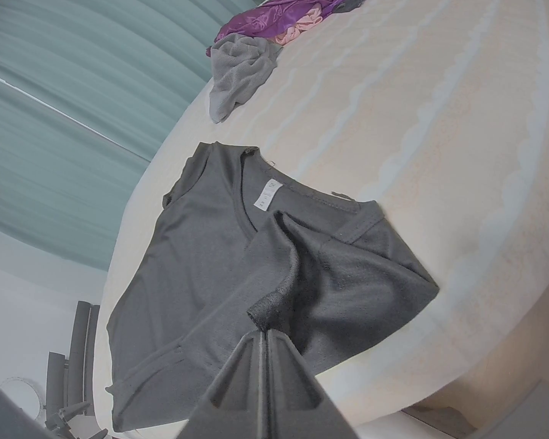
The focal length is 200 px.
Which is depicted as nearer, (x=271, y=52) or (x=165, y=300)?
(x=165, y=300)

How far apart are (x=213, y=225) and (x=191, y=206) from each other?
90 millimetres

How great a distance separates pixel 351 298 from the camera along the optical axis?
4.14 inches

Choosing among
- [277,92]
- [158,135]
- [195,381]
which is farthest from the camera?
[158,135]

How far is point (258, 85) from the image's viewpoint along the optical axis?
0.351 meters

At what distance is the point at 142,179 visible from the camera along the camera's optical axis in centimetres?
111.3

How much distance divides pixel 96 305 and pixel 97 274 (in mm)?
474

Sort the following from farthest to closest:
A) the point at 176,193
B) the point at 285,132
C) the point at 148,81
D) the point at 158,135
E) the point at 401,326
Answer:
the point at 158,135
the point at 148,81
the point at 176,193
the point at 285,132
the point at 401,326

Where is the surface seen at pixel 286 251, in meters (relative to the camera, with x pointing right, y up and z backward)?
(0.009, -0.022, -0.135)

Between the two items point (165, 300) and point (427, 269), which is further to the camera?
point (165, 300)

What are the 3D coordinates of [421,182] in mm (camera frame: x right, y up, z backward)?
(94, 24, -109)

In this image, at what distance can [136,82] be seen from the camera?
105.9 centimetres

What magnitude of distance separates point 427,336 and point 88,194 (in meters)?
2.235

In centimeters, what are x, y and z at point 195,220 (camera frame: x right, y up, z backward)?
(-11.4, 0.0, -27.4)

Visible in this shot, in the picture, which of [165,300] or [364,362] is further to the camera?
[165,300]

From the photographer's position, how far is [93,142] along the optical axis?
115.0 centimetres

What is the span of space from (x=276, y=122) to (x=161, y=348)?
34.3 centimetres

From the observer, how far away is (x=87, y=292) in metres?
1.643

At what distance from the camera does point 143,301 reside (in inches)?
12.01

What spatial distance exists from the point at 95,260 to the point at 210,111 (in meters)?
2.571

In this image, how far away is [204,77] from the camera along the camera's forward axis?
1242 millimetres

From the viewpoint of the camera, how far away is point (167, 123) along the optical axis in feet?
4.392

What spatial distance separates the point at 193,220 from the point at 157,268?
0.404ft
